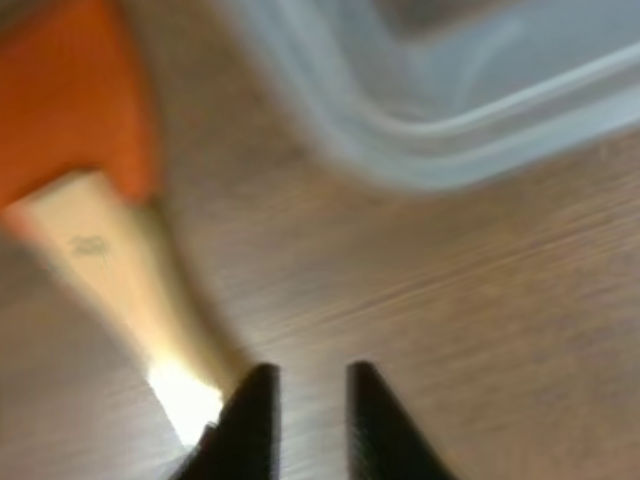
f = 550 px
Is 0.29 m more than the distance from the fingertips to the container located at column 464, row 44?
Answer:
yes
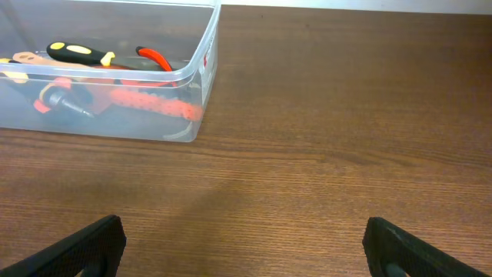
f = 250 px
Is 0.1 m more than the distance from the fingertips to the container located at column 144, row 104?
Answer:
no
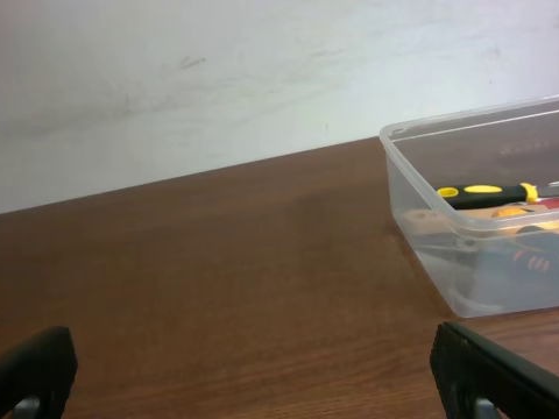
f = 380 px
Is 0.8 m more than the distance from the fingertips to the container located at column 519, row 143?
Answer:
yes
